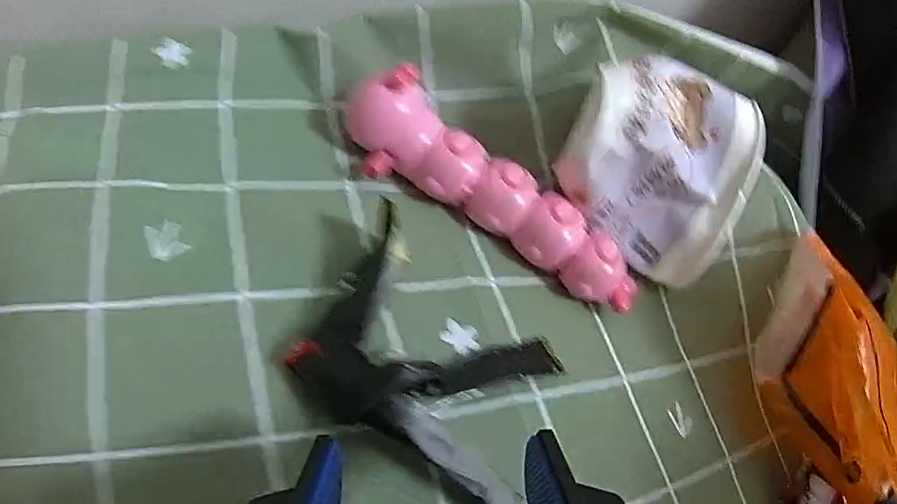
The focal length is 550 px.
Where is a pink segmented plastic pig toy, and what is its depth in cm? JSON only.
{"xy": [488, 189], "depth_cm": 20.9}
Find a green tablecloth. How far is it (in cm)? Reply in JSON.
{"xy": [20, 251], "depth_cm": 14.2}
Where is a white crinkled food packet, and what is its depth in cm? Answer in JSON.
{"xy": [665, 171], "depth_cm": 21.0}
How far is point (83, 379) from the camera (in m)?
0.134
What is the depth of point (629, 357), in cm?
22.1
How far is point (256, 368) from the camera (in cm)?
15.8
